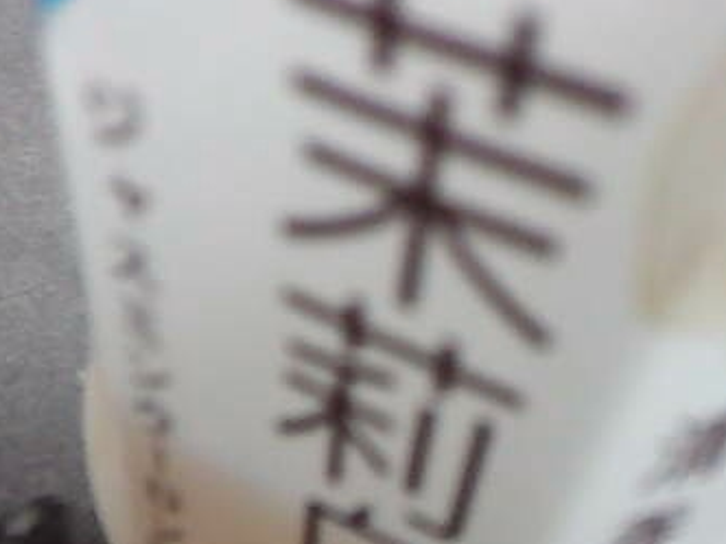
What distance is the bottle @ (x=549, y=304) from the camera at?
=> 4.2 cm
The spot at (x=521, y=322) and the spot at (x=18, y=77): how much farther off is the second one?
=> 22.1 cm
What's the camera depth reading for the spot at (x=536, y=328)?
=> 4.2 cm
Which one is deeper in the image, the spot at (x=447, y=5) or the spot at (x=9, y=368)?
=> the spot at (x=9, y=368)
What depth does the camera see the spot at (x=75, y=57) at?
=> 4.5 cm
